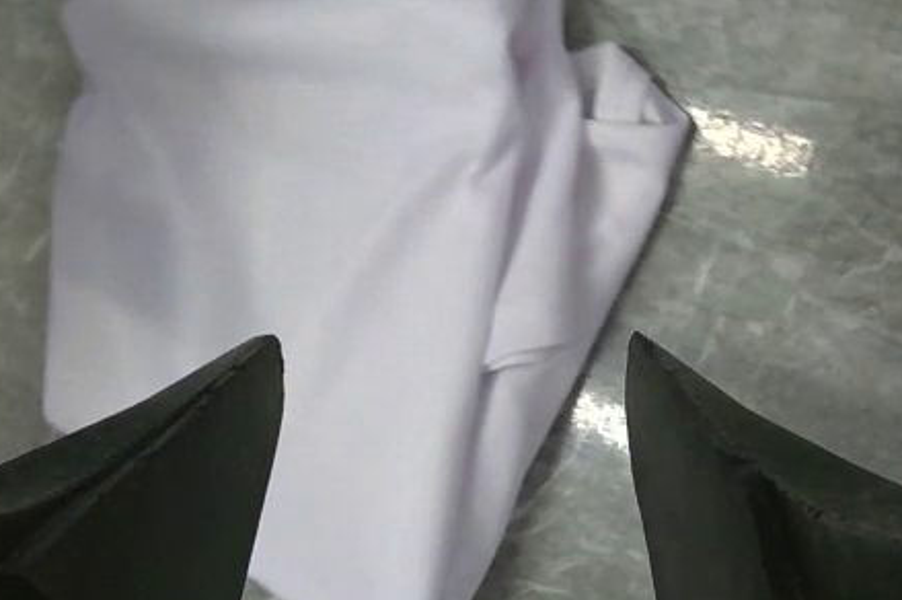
<question>If the hand keeps moving straight where it points, how far until the fingertips are level with the white t-shirt at (368,167)?</question>
<answer>~4.3 in</answer>
<question>Checking alignment with the white t-shirt at (368,167): does the arm go left or right?</question>
<answer>left</answer>
